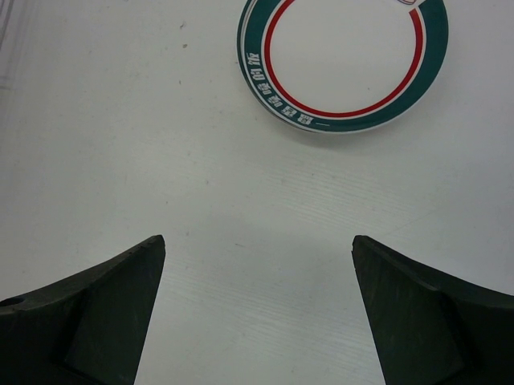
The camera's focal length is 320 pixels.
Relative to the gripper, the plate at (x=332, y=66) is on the right.
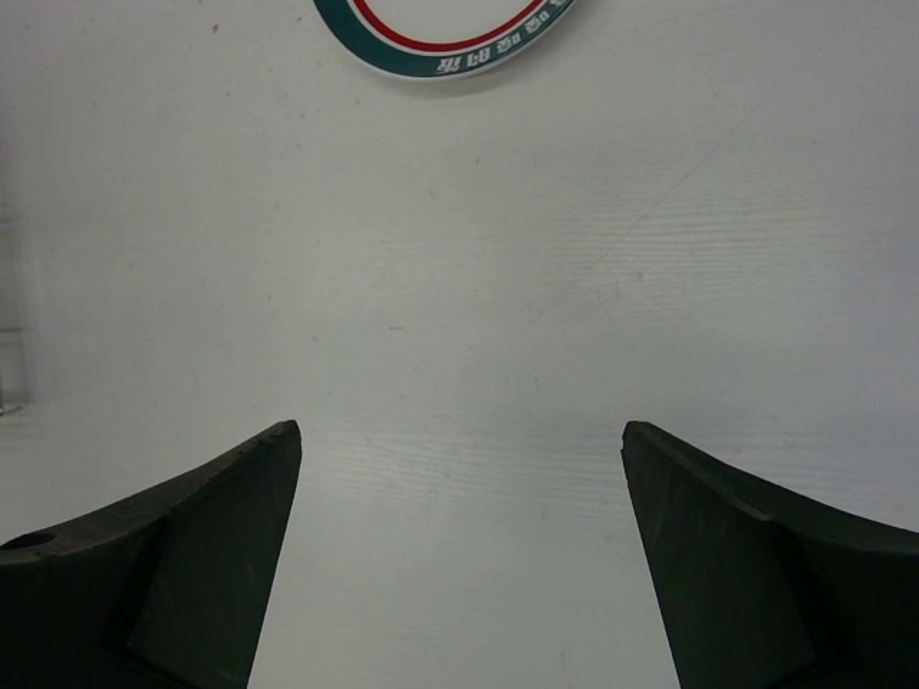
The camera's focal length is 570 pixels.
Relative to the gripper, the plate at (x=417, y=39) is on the left.
